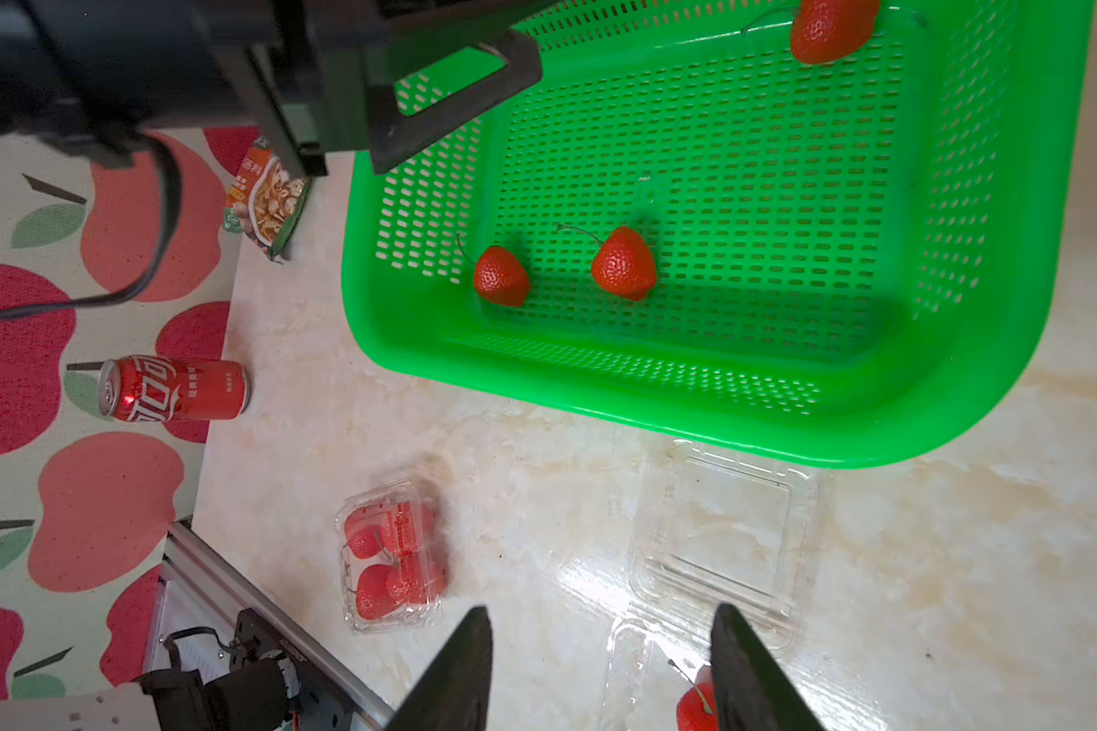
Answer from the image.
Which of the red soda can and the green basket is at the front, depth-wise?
The green basket.
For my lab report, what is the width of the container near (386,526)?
Approx. 9 centimetres.
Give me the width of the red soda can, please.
Approx. 6 centimetres.
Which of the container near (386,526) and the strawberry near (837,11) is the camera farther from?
The container.
